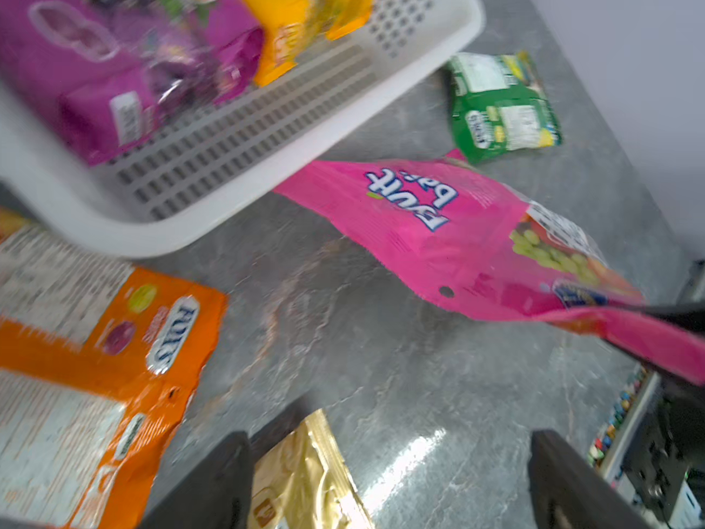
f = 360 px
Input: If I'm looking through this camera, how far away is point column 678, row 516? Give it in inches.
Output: roughly 15.0 inches
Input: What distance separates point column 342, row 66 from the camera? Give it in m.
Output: roughly 0.359 metres
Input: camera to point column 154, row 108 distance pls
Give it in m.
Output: roughly 0.236 metres
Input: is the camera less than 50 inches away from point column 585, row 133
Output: yes
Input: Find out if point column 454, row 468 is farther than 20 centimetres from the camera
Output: yes
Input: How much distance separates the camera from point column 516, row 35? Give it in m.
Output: roughly 0.515 metres
